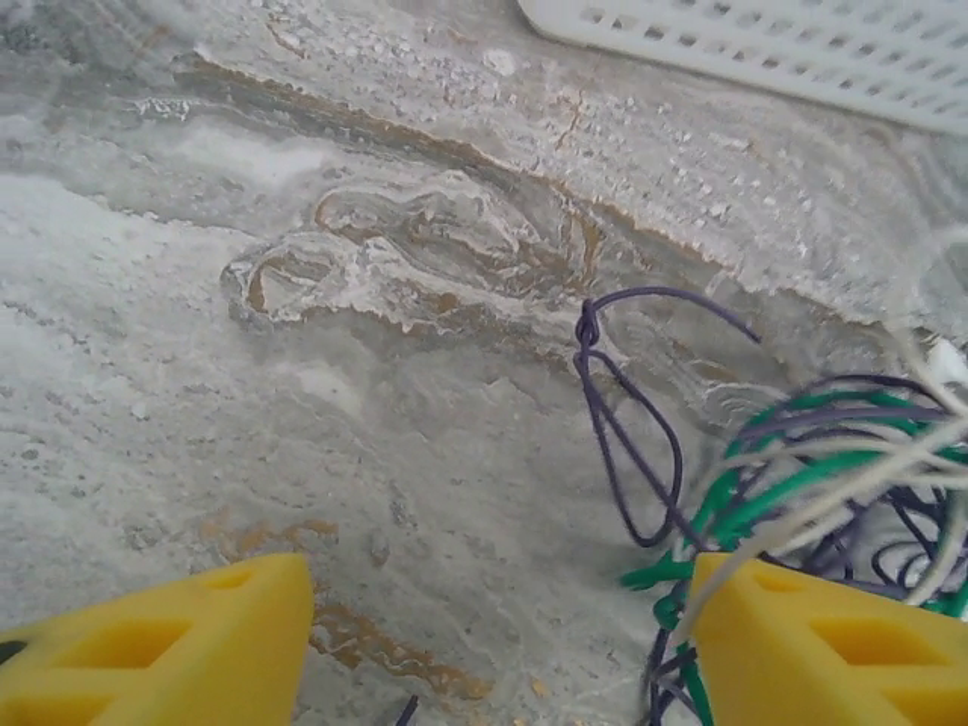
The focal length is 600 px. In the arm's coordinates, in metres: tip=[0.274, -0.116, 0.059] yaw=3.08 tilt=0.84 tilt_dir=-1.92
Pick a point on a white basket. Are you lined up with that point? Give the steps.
White basket: pixel (888, 59)
Going straight down, the gripper lands at: (441, 585)
Gap right in the picture ~ 0.126 m
Gap up in the picture ~ 0.150 m
Picture right, in the arm's axes = (cos(yaw), sin(yaw)) = (cos(3.08), sin(3.08)) = (-0.998, 0.062)
Picture up, in the arm's axes = (-sin(yaw), cos(yaw)) = (-0.062, -0.998)
Move = gap right * picture right + gap up * picture up = 0.126 * (-0.998, 0.062) + 0.150 * (-0.062, -0.998) = (-0.135, -0.142) m
Goal = tip + move = (0.274, -0.116) + (-0.135, -0.142) = (0.139, -0.258) m
Length of the move = sqrt((-0.135)**2 + (-0.142)**2) = 0.196 m
Lined up (within 0.02 m)? 0.196 >= 0.02, so no
